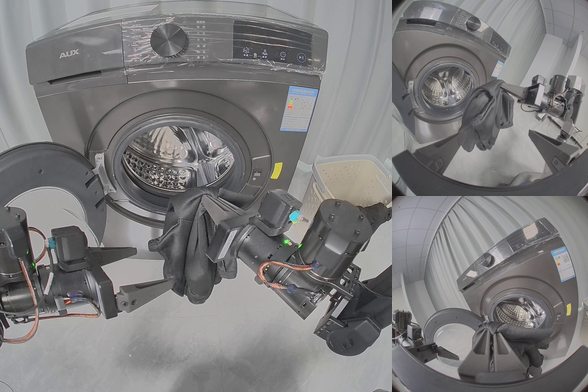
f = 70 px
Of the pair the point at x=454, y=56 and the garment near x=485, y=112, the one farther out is the point at x=454, y=56.
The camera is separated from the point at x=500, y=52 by 334 millimetres.
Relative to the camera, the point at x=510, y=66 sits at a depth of 1360 millimetres.
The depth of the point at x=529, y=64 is 1885 millimetres.
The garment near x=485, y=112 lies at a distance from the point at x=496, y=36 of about 372 millimetres.
